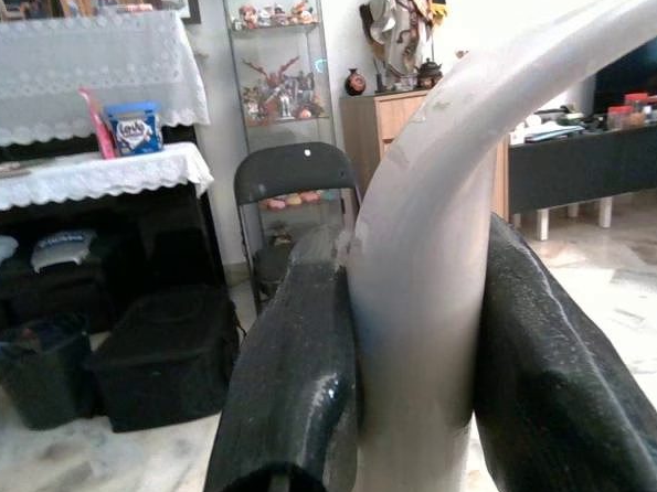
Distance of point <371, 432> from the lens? The picture puts point <371, 432> at a depth of 7.5 cm.
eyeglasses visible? no
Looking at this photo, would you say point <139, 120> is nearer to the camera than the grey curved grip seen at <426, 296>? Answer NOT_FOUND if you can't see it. no
